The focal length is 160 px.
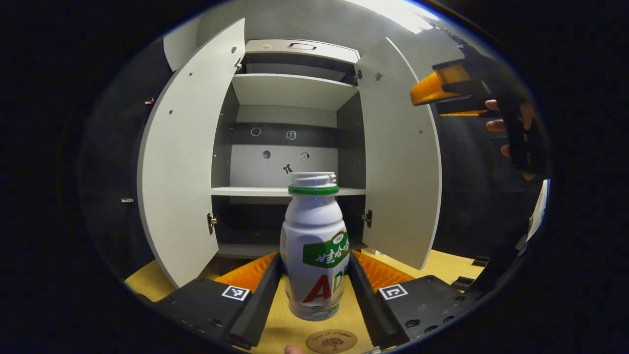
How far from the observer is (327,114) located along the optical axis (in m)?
0.713

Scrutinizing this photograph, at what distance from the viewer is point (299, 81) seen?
479 mm

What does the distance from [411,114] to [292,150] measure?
48.9 cm

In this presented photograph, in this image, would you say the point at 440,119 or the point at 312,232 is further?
the point at 440,119

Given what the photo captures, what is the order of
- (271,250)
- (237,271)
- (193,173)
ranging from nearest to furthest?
(237,271), (193,173), (271,250)

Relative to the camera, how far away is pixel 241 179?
585 millimetres

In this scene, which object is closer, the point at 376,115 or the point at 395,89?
the point at 395,89

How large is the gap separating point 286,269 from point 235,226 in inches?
21.92

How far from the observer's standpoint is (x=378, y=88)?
37.2 centimetres

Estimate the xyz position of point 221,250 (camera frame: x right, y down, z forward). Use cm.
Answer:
(-26.3, 23.0, 35.1)

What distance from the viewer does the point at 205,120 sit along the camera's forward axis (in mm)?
287

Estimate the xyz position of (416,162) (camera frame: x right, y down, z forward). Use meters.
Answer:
(0.218, -0.041, 0.281)

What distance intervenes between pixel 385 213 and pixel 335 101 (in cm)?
56.2

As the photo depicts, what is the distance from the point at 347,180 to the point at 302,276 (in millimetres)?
531

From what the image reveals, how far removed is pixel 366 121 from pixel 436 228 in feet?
1.326

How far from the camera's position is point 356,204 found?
1.750 feet

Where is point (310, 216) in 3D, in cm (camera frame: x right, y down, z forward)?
(-0.2, 2.9, 10.8)

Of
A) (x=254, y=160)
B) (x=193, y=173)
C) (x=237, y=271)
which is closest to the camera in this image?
(x=237, y=271)

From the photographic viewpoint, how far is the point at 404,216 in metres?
0.314

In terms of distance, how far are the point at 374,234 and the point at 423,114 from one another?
0.379m

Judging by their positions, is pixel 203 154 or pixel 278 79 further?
pixel 278 79

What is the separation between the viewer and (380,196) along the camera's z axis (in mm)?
401

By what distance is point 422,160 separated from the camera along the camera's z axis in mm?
264
